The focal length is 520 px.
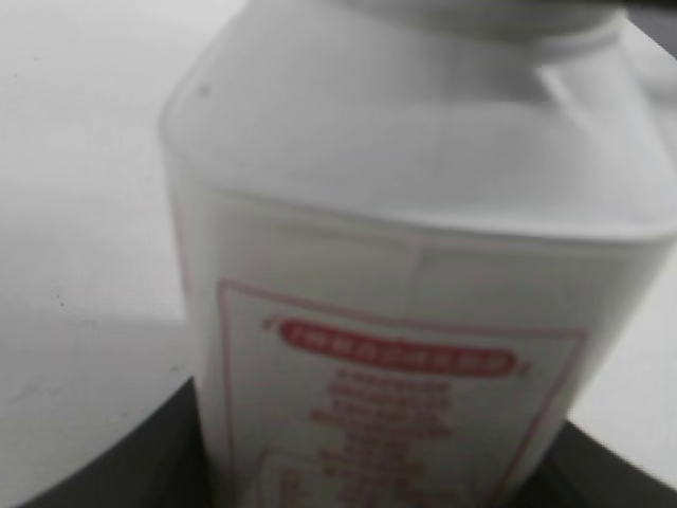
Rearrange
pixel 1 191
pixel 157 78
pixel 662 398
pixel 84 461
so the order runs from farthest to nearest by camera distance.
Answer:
pixel 157 78, pixel 1 191, pixel 662 398, pixel 84 461

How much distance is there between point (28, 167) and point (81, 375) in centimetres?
10.1

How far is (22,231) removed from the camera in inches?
6.71

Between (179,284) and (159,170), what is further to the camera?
(159,170)

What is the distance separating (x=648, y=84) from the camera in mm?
323

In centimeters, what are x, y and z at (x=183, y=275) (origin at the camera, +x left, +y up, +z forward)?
(4.9, -1.2, 16.4)

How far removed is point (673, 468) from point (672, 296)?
0.069 metres

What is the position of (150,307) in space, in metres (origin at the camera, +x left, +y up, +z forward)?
(0.055, -0.021, 0.153)

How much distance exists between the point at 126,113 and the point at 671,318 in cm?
22.8

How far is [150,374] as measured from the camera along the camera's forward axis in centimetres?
13.6

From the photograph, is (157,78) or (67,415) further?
(157,78)

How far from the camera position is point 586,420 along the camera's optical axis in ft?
0.459

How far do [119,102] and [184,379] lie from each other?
0.156 metres

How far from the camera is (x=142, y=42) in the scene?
0.293m

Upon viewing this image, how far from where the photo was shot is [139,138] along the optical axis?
0.220m

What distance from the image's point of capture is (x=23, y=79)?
0.245 meters

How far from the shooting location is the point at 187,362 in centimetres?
14.0

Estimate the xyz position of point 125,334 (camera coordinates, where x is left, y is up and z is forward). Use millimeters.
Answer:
(59, -27, 144)

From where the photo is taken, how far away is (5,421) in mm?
122

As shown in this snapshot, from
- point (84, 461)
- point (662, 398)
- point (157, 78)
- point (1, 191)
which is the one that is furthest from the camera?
point (157, 78)

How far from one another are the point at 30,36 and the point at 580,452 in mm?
319

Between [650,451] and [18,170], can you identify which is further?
[18,170]

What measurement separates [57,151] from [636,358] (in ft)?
0.712
